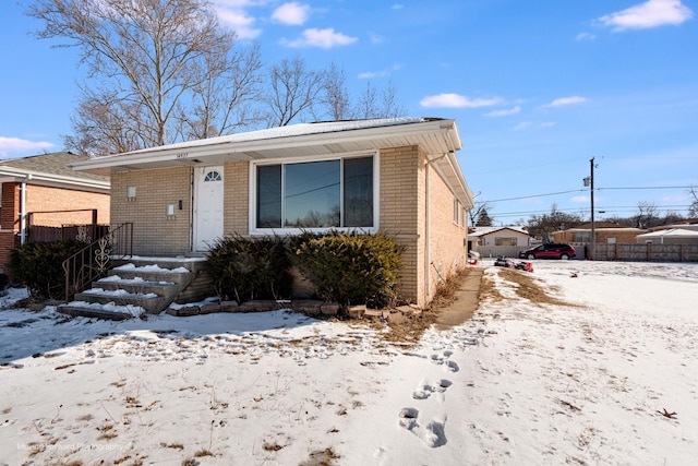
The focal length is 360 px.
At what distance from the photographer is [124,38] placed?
16906mm

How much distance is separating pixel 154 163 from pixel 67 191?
6.83m

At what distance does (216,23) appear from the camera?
18.4 meters

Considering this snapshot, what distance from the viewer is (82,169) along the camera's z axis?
902 cm

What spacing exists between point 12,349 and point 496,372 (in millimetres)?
5698

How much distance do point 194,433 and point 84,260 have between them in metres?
6.90

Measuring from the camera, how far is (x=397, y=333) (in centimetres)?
511

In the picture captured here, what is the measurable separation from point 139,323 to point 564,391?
566cm

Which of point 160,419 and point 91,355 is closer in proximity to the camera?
point 160,419

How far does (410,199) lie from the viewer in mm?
6602

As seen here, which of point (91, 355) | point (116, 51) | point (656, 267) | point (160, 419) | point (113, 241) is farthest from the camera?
point (656, 267)

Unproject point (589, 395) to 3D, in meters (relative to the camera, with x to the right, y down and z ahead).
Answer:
(2.15, 1.46, 3.20)

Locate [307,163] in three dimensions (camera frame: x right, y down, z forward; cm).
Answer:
(-88, -147, 751)

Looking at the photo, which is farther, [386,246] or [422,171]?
[422,171]

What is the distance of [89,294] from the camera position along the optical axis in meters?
6.43

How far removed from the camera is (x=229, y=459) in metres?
2.21

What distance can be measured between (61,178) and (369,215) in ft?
36.5

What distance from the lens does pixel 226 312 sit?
243 inches

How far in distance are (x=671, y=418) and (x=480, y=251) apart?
3944cm

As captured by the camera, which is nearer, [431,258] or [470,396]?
[470,396]

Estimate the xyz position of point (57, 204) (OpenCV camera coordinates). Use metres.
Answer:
(-9.97, -0.97, 12.21)

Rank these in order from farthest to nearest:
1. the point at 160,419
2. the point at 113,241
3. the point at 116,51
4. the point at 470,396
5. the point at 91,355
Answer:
the point at 116,51
the point at 113,241
the point at 91,355
the point at 470,396
the point at 160,419

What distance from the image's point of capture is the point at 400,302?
646 cm
